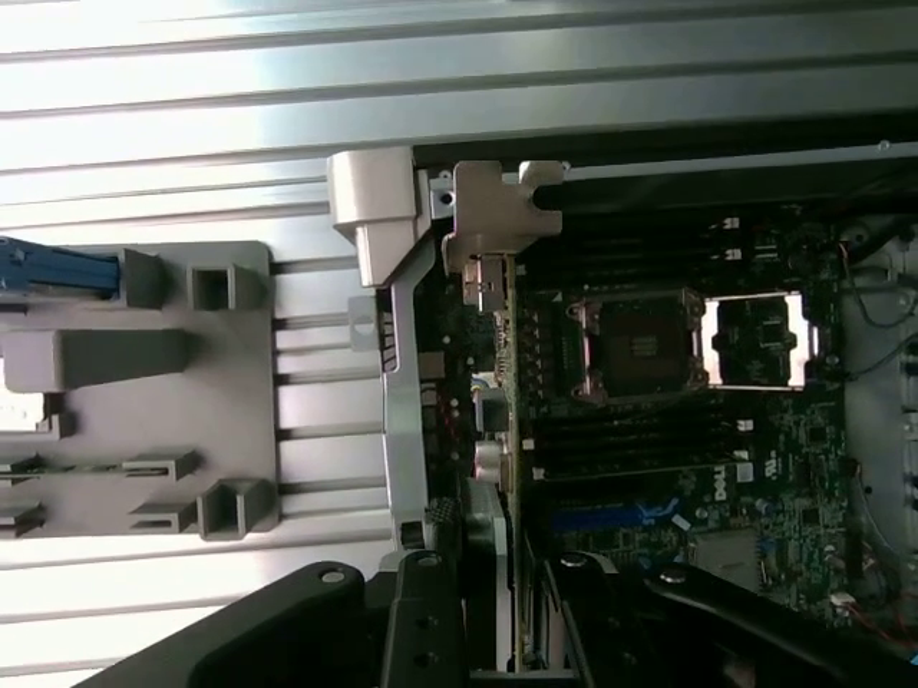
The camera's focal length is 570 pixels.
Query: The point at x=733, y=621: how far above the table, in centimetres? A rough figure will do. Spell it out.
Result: thirty-two centimetres
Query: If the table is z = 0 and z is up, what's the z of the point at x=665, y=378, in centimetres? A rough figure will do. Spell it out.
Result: two centimetres
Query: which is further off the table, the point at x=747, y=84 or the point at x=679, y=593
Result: the point at x=679, y=593
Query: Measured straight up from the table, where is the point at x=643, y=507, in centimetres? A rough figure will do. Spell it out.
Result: two centimetres
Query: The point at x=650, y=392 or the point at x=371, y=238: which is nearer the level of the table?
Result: the point at x=650, y=392
